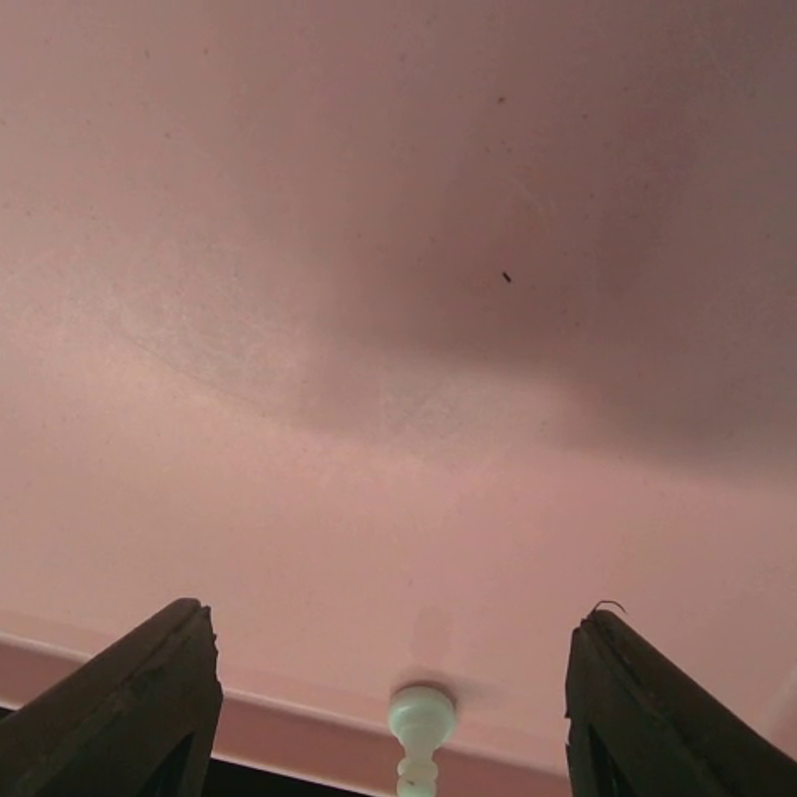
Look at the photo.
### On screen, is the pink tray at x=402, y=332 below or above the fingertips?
above

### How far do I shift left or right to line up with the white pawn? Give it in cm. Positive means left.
-0.5

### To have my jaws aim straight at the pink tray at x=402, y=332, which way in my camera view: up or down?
up

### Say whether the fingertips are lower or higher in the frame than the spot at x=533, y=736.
higher

